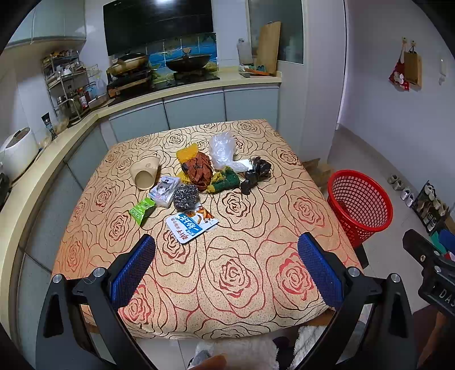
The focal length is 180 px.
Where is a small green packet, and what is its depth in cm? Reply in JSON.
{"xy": [142, 210], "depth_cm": 32.5}
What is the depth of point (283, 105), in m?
1.02
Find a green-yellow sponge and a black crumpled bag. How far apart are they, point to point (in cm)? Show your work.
Green-yellow sponge: at (224, 180), depth ≈ 37.4 cm
Black crumpled bag: at (256, 174), depth ≈ 35.9 cm
Gap in the image plane ≈ 6.7 cm
Depth gap = 37.4 − 35.9 = 1.5 cm
Distance = √(gap in the image plane² + depth gap²) = √(6.7² + 1.5²) = 6.9 cm
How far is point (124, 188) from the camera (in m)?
0.41
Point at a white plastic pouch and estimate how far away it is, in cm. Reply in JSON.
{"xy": [165, 190], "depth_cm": 35.6}
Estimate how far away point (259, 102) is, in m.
1.03
